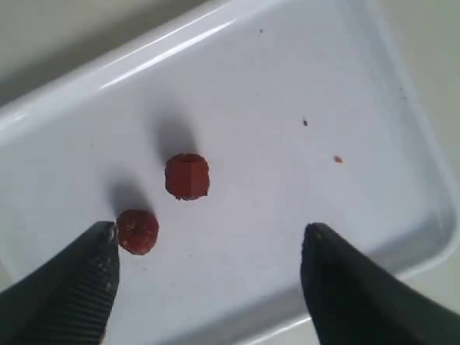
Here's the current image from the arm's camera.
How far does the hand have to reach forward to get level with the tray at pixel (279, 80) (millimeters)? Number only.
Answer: 119
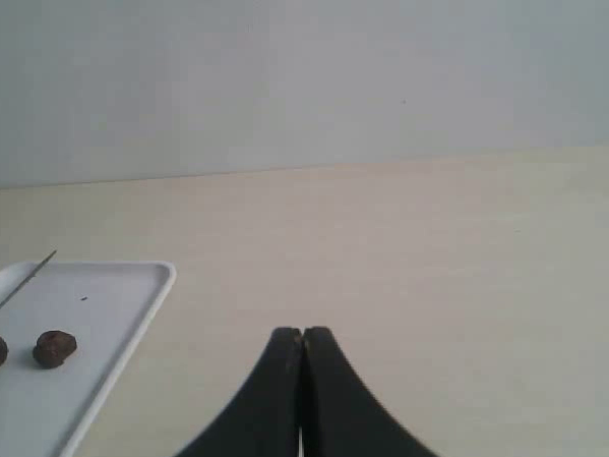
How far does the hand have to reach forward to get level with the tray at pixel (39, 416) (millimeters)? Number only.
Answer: 188
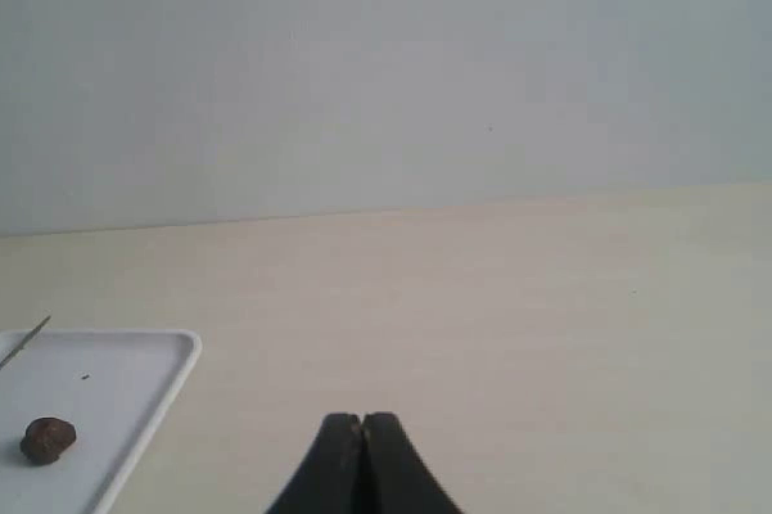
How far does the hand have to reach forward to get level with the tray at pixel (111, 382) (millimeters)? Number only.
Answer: 312
